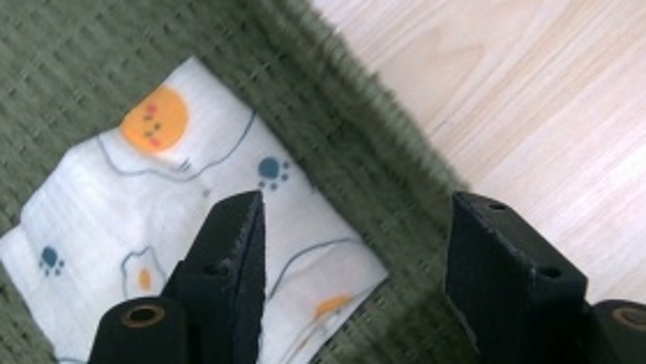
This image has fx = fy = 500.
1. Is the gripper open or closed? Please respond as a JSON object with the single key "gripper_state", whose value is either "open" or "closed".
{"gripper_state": "open"}
2. What's the depth of pixel x=5, y=120 in this frame, in inches?
Relative to the camera, pixel x=5, y=120 sits at a depth of 10.1 inches.
3. I'm trying to figure out if pixel x=409, y=183 or pixel x=61, y=141 is closer to the camera. Which?
When pixel x=409, y=183 and pixel x=61, y=141 are compared by distance to the camera, the closer is pixel x=409, y=183.
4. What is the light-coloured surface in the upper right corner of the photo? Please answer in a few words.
A pale wood-grain surface.
5. Give me the range from the camera to pixel x=254, y=169. Answer in inches.
Pixel x=254, y=169 is at a depth of 9.3 inches.
6. What is the depth value of the folded white cloth near x=171, y=201, in inches?
Relative to the camera, the folded white cloth near x=171, y=201 sits at a depth of 9.1 inches.
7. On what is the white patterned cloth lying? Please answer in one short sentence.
The white patterned cloth is lying on a green textured fabric.
